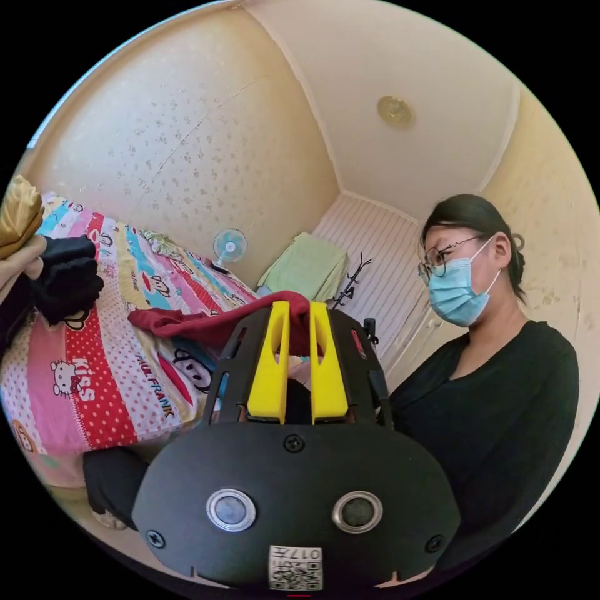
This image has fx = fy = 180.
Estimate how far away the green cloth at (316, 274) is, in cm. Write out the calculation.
Actual size ≈ 106.6 cm
Edge pixels: (279, 257), (339, 285)
Size in the image = √((339 - 279)² + (285 - 257)²) = 66 px
Distance = focal length × actual size / size in the image = 180 × 106.6 / 66 = 290.7 cm
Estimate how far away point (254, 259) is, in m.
2.473
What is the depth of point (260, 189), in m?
1.822
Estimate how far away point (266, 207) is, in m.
2.058
